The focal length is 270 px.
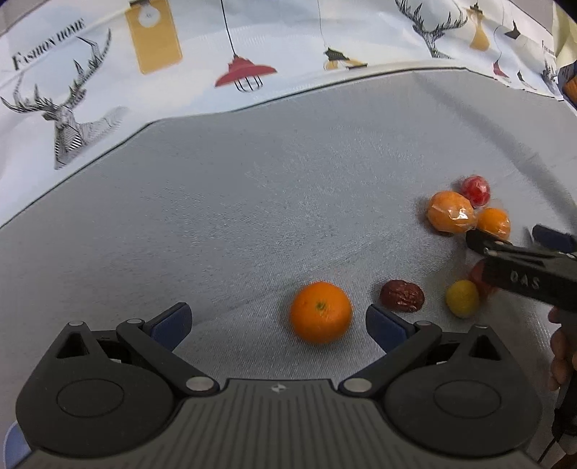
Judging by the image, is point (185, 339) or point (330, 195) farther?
point (330, 195)

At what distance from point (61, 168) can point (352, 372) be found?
1.174 feet

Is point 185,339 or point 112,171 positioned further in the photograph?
point 112,171

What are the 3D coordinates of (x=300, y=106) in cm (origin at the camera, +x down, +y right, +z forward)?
(-14.2, 2.1, 25.9)

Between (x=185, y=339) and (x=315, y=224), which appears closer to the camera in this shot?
(x=185, y=339)

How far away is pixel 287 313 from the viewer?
165 mm

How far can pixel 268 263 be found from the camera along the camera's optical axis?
0.182 meters

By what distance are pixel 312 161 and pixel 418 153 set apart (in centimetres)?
11.0

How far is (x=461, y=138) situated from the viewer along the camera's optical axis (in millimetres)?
242

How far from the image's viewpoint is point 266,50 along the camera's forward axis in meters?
0.293

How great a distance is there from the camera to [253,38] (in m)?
0.285

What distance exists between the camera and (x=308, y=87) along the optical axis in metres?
0.276

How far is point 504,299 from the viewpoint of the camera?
16.1 cm

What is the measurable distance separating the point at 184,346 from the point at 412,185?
219 mm

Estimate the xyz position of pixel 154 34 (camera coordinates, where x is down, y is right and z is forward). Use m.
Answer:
(-0.267, -0.164, 0.241)

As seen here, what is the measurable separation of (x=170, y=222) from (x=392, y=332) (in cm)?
17.2

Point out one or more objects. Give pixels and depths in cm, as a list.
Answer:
- bare orange (321,312): 14.3 cm
- small yellow fruit (462,298): 15.3 cm
- grey cloth (252,201): 20.4 cm
- dried red date (401,296): 15.7 cm
- red tomato (476,275): 15.8 cm
- white printed sheet (252,47): 28.9 cm

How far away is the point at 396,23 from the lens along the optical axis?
302 millimetres
